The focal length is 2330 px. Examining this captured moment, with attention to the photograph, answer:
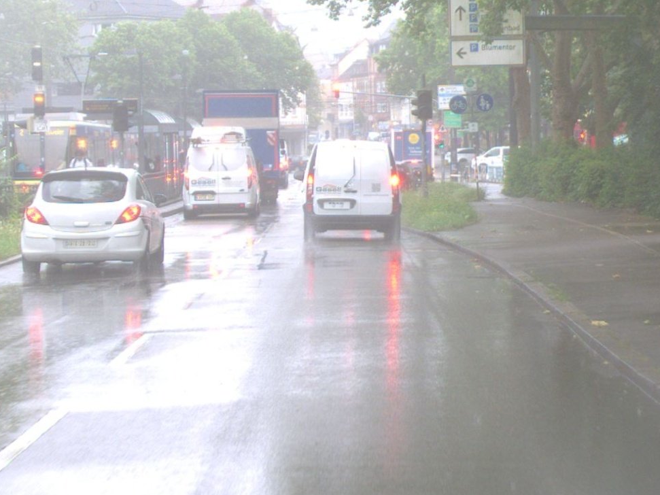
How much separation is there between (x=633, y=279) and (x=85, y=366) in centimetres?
795

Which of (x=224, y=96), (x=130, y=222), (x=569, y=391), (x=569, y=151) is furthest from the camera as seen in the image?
(x=224, y=96)

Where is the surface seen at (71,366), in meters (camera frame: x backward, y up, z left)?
(-30.75, -1.54, 3.39)

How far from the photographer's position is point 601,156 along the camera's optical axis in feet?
208

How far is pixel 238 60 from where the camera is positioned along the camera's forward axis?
256 feet

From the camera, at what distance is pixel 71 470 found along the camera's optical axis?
11733 millimetres

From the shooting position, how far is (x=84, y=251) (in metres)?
30.8

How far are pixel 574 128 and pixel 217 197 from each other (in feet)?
53.5

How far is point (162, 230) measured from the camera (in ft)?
101

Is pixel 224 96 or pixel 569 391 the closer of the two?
pixel 569 391

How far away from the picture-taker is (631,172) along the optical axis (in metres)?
53.2

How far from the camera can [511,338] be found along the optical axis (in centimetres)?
5671

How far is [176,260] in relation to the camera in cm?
3342

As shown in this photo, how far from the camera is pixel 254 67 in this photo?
78.1m

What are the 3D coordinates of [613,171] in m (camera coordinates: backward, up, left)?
(-60.22, 1.97, -7.36)

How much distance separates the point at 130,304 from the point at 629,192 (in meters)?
24.4

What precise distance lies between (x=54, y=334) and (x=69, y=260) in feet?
3.27

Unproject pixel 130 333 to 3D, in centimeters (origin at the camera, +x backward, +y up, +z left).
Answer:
(-3079, -112, 261)

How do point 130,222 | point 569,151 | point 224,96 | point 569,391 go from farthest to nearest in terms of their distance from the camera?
point 224,96 → point 569,151 → point 569,391 → point 130,222

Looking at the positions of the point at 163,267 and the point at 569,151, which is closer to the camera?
the point at 163,267

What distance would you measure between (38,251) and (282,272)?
47781 mm

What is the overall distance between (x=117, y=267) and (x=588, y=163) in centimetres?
3557
